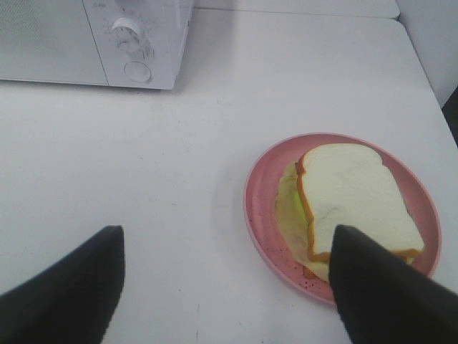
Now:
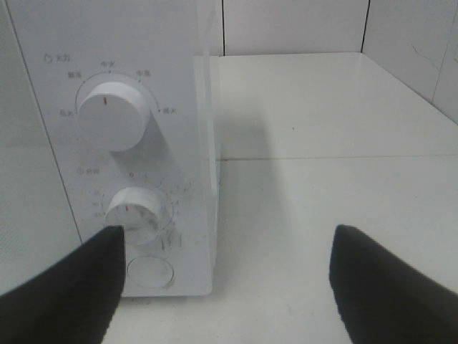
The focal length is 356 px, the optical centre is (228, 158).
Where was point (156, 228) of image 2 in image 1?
[138, 42]
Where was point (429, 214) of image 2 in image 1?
[329, 58]
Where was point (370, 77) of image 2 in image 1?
out of view
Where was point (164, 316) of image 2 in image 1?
[147, 100]
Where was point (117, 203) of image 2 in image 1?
[116, 25]
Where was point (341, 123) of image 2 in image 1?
out of view
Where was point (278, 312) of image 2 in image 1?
[212, 103]
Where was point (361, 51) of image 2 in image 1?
out of view
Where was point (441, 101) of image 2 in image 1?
out of view
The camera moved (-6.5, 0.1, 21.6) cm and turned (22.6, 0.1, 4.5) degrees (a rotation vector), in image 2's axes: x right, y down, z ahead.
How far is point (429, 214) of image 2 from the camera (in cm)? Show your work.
In image 1: (329, 58)
Lens distortion: small
Without the rotation = (329, 58) rotated by (-22.6, -0.1, -4.5) degrees = (322, 194)
Disparity in x = 322 − 429 = -107 px
Pixels from centre = 322 − 228 = 94 px
Depth = (focal length × move right − pixels from centre × move ahead) / disparity = (356 × (-6.5) − 94 × 21.6) / (-107) = (-2314 − 2030.4) / (-107) = -4344.4 / (-107) = 40.6 cm
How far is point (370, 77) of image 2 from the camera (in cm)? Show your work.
In image 1: out of view, so can't triangulate
Depth by eye ≈ 84.3 cm
